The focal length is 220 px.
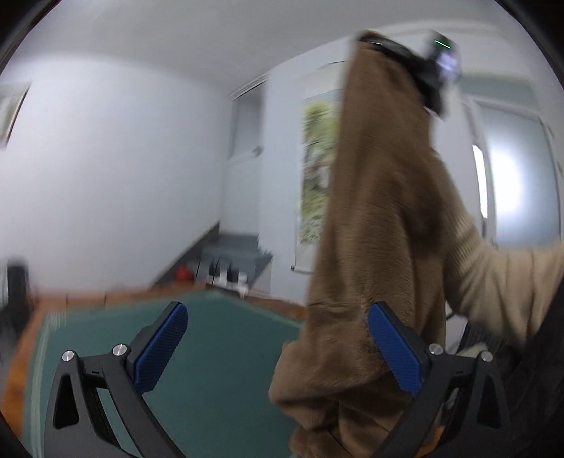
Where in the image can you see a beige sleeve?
[494, 282]

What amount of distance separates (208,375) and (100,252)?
76.82 inches

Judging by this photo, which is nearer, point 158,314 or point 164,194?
point 158,314

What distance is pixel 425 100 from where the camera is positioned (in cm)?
14.9

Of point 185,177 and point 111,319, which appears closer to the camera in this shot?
point 111,319

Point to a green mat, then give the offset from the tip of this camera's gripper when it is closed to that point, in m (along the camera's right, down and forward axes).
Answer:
(219, 352), offset (-0.129, 0.215, 0.290)

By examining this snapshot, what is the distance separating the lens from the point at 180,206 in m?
2.19

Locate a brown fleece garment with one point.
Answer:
[374,218]

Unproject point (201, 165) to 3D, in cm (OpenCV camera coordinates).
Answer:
(-90.2, -87.6, 234.4)

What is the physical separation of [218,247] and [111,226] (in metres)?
1.24

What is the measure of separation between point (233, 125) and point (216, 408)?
294.5 centimetres

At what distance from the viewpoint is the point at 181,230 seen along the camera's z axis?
2.23 meters

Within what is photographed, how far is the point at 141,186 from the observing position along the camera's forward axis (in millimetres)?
1822

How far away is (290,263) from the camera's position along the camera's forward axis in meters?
1.86

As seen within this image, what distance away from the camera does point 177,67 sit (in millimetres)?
1718

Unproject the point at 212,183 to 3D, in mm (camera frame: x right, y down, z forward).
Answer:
(-787, -692, 2495)

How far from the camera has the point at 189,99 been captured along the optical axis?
81.49 inches

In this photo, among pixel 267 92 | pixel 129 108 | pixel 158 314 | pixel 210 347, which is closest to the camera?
pixel 210 347

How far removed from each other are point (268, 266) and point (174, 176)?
1402mm

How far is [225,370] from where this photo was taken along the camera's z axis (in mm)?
357
